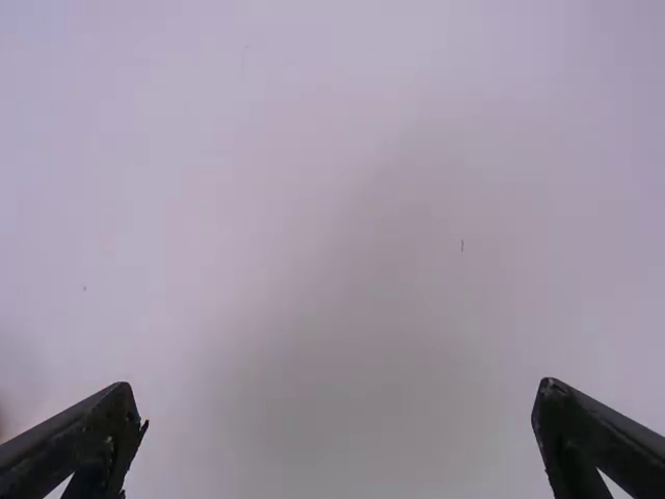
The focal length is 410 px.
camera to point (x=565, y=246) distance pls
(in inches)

About 7.1 in from the camera.

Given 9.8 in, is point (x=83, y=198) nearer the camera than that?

yes

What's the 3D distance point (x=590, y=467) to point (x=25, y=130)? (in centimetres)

About 22.6 cm.

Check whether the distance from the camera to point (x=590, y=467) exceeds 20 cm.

no

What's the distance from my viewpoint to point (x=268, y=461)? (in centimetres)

The depth is 16.5 cm.

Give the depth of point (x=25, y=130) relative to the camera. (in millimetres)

It's about 172 mm away.

